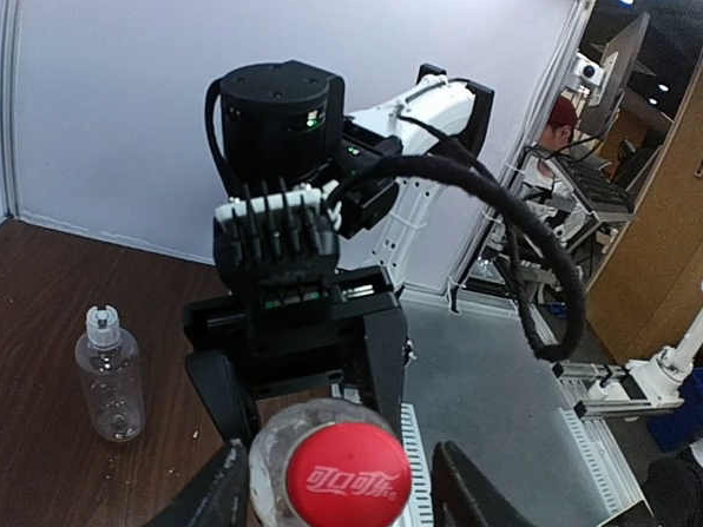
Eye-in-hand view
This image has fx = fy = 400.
(1) When painting this scene from back to front, would the red cap seen at (347, 473) be painted after the wider bottle seen at (106, 349)?
A: yes B: no
Solution: A
(2) If this picture were rotated 180 degrees, would the wider bottle seen at (106, 349) end up to the left or right of the red cap seen at (347, 473)?
A: left B: right
Solution: B
(3) In standard image coordinates, is the x value of the wider bottle seen at (106, 349) greater than half the image width?
A: no B: yes
Solution: A
